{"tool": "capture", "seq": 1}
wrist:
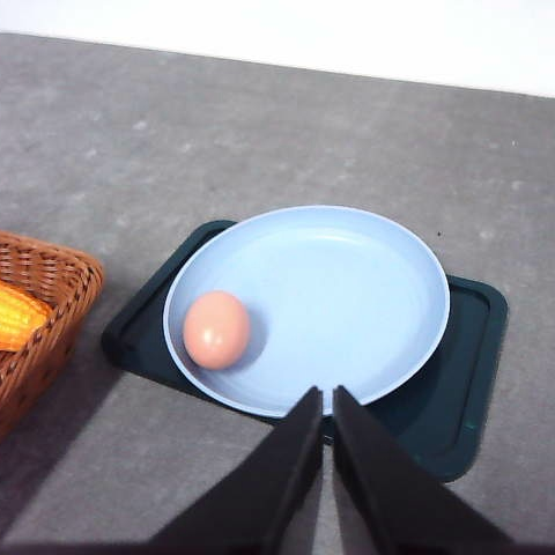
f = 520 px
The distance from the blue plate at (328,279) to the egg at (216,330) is 10.7 centimetres.
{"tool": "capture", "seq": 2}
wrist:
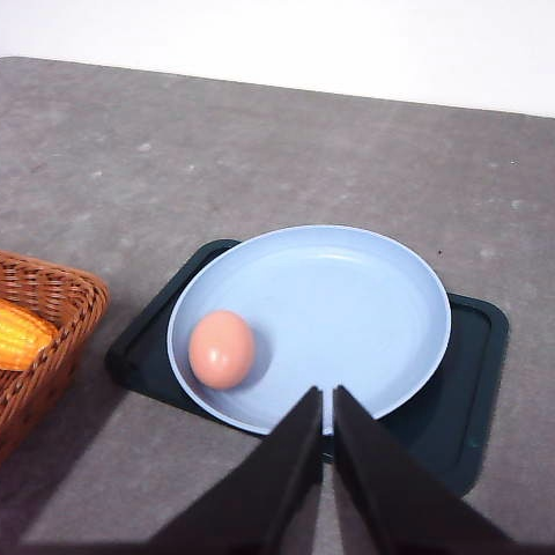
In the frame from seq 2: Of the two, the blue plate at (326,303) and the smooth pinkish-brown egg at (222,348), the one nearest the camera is the smooth pinkish-brown egg.
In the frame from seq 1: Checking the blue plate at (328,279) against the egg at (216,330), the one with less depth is the egg.
